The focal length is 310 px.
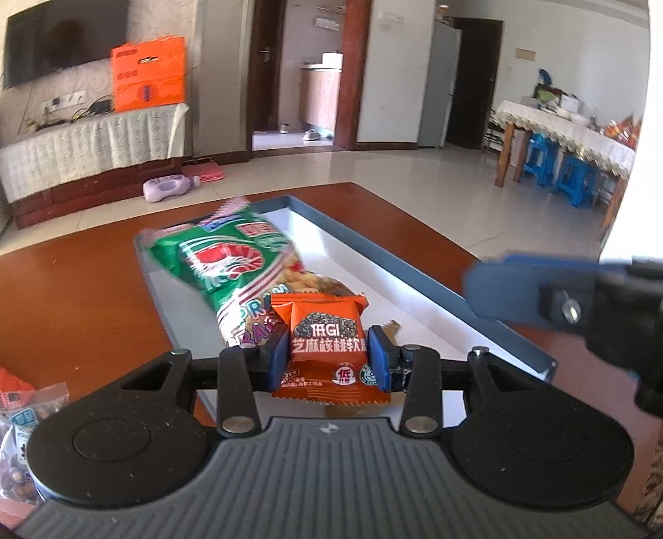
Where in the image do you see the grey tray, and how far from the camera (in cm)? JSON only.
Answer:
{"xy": [412, 273], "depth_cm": 22.6}

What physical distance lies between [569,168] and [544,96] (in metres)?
1.025

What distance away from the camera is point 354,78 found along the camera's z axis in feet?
7.656

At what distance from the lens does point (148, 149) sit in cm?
140.0

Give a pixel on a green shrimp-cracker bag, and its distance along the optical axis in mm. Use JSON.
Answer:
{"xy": [223, 261], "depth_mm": 152}

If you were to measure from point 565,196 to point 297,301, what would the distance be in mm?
3779

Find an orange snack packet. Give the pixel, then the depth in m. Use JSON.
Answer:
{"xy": [327, 340], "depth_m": 0.124}

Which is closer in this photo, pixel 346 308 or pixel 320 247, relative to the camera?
pixel 346 308

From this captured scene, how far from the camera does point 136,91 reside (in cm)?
120.9

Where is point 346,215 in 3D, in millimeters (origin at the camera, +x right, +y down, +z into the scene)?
(21, -54, 398)

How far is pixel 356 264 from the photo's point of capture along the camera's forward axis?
27.2 cm

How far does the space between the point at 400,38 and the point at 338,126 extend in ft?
3.526

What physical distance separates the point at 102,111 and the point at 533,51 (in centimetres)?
478.6

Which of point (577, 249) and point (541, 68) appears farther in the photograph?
point (541, 68)

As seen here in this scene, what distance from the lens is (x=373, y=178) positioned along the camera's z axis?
205.8cm

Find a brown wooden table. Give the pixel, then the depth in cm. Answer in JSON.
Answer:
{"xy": [82, 298], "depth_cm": 20.9}

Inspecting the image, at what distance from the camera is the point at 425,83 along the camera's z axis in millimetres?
2730

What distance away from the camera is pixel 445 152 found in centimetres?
336.3

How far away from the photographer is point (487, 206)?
188.4 centimetres

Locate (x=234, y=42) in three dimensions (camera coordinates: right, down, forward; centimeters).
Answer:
(-64.3, -143.9, 163.5)

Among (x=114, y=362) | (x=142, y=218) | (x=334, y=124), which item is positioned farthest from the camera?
(x=334, y=124)
